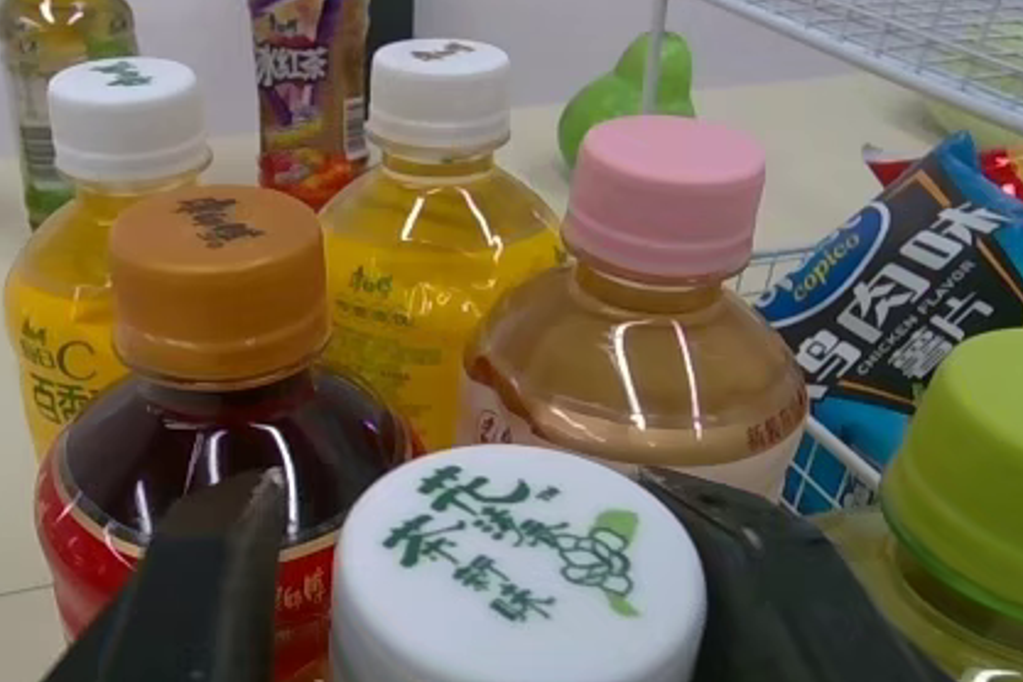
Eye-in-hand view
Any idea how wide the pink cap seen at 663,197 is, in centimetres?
2.8 cm
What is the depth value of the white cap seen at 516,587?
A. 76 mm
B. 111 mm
A
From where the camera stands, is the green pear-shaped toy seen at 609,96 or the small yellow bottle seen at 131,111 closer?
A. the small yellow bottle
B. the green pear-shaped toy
A
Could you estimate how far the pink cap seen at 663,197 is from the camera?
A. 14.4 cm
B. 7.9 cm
A
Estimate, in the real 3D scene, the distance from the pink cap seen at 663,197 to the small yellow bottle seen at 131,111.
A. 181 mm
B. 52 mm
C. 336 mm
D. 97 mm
D
